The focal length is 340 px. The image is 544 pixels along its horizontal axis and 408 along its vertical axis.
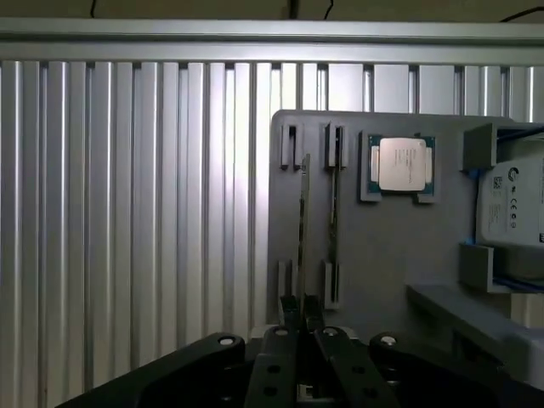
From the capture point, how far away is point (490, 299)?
0.281 meters

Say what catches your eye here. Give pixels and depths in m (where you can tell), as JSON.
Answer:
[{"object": "grey tray", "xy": [382, 255], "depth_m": 0.278}, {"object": "processor", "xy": [401, 162], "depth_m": 0.265}, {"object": "ram", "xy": [303, 221]}]

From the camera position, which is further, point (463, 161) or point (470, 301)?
point (463, 161)

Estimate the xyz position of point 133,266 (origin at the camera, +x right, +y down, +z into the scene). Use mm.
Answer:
(-119, 50, 287)

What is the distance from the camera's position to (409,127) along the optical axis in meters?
0.279

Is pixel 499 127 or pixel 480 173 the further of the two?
pixel 480 173

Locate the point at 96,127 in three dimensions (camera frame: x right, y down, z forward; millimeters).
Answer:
(-151, -70, 287)

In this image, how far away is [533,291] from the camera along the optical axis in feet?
0.715

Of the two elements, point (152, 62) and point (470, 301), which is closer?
point (470, 301)

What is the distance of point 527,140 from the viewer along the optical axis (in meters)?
0.222

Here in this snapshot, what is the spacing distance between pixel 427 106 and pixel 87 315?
34.4cm

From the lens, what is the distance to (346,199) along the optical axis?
27.9cm

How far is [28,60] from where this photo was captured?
290mm

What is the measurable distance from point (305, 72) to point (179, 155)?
13.0cm

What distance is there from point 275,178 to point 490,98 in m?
0.199

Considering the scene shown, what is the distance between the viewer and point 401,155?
0.868 feet

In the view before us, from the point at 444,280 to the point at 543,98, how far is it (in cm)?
18.1

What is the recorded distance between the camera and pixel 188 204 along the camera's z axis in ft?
0.940
